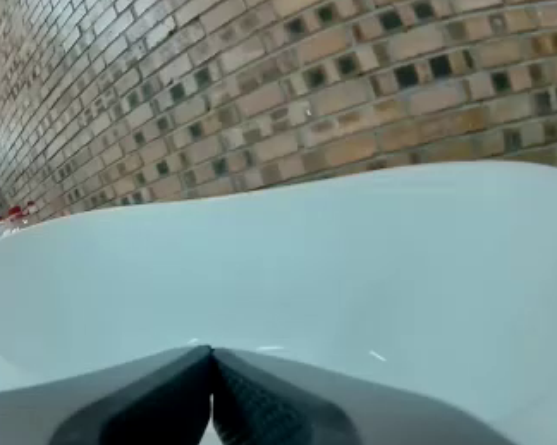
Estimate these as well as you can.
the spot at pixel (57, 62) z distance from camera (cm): 67.3
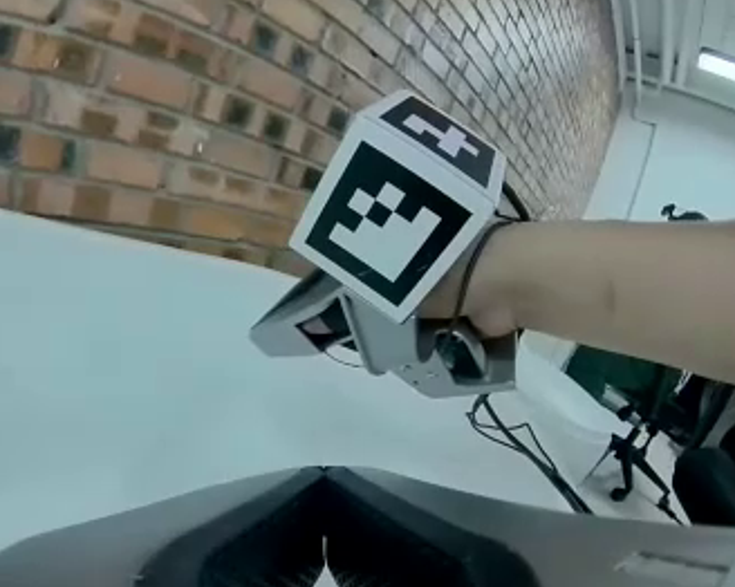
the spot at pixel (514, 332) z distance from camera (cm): 18.9
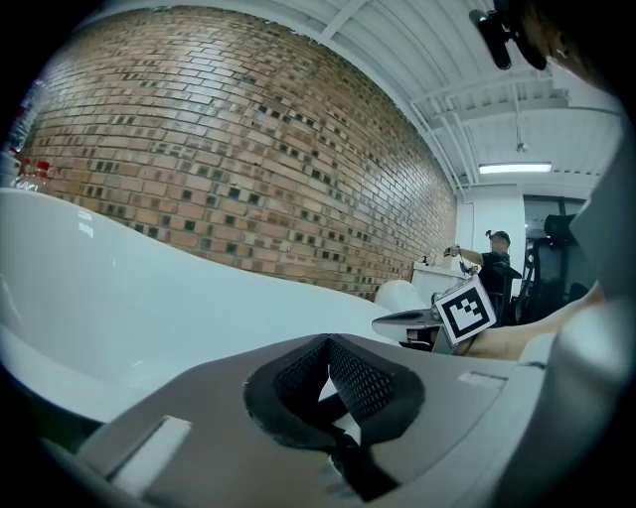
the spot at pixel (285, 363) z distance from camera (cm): 6.5
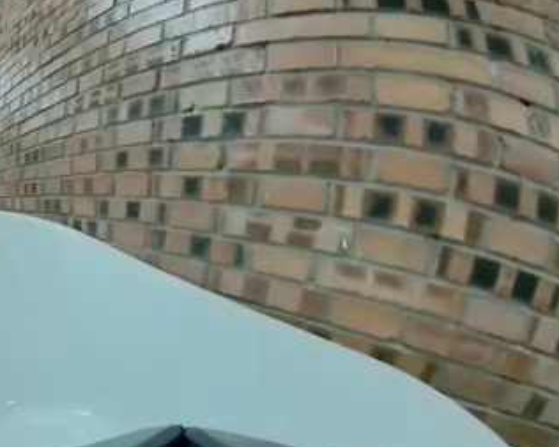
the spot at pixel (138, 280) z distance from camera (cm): 50.0
